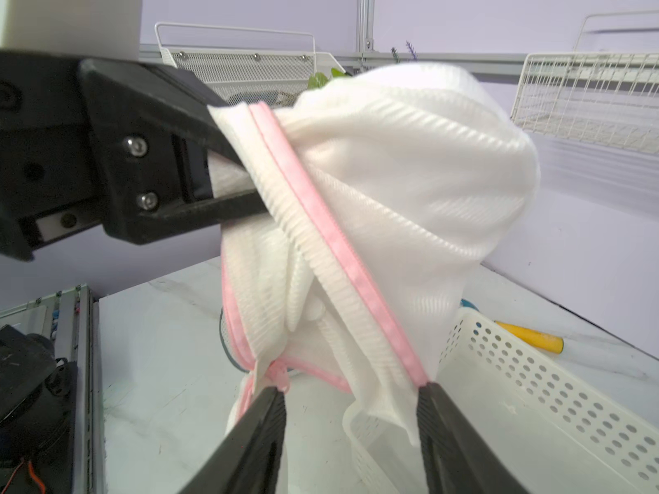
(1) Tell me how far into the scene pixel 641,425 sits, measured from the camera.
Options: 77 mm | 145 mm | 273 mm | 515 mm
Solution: 273 mm
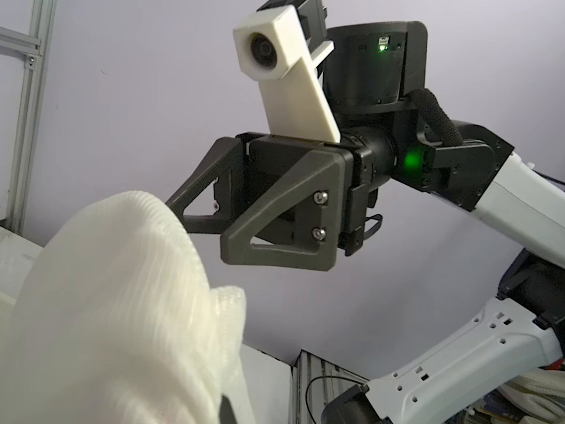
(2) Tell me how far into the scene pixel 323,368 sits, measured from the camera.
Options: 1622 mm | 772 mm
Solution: 772 mm
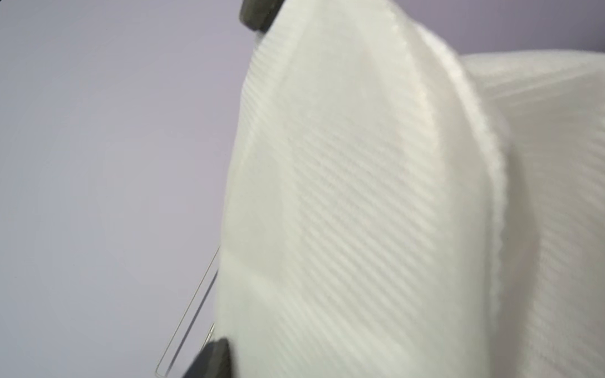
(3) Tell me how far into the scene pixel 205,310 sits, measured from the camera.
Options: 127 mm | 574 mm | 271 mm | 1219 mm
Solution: 574 mm
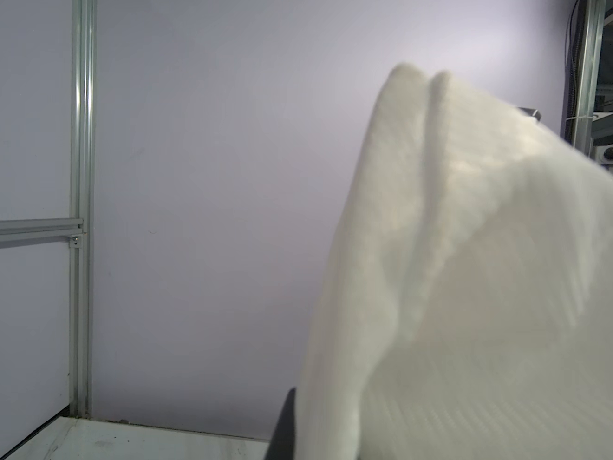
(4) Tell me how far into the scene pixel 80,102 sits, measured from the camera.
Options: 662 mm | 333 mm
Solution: 662 mm
